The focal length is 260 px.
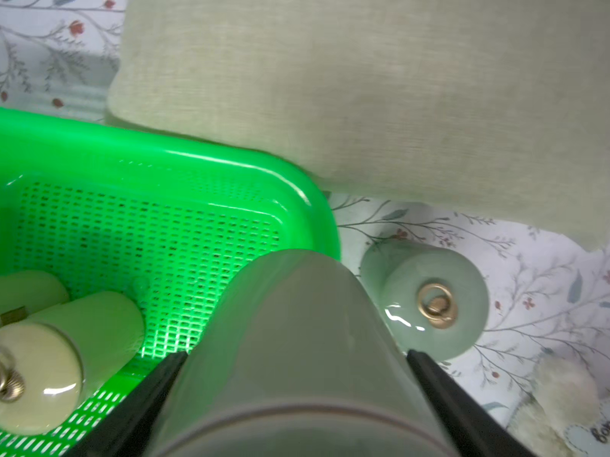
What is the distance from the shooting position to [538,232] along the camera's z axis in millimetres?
281

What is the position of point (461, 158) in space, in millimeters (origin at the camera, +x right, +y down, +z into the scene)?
(102, -43, 170)

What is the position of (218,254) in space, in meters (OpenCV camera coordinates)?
(-0.094, 0.026, 0.275)

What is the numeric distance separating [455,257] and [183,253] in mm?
255

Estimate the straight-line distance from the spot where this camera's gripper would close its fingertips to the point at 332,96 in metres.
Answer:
0.135

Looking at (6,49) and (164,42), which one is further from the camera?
(6,49)

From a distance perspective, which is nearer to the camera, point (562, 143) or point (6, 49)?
point (562, 143)

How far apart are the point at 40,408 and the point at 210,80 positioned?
245 mm

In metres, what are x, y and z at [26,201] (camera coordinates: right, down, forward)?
(-0.302, -0.027, 0.266)

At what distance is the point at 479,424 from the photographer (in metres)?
0.064

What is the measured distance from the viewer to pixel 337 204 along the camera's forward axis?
0.276 meters

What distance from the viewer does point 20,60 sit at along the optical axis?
0.854 feet

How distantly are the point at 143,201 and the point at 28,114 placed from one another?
111mm

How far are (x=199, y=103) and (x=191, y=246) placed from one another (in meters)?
0.157

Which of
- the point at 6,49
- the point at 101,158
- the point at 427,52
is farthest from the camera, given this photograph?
the point at 6,49

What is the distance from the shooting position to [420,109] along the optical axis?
0.512 feet

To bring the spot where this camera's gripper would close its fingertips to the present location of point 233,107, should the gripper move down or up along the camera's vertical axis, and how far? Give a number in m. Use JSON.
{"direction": "up", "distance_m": 0.118}

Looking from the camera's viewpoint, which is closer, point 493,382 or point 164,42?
point 164,42

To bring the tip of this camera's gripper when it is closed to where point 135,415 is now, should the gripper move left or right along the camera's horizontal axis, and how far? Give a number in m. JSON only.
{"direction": "left", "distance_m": 0.040}

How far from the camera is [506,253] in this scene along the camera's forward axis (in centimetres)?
28.2

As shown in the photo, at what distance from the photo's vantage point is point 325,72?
147mm

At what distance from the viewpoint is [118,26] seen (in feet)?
0.858

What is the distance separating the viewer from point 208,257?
0.896 feet

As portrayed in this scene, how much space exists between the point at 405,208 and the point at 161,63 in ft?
0.801

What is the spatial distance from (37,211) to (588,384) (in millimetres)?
582

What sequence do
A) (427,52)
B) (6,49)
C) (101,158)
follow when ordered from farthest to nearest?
(6,49) > (101,158) > (427,52)

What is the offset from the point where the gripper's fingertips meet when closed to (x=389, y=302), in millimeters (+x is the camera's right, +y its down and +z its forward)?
(64, 2, 96)
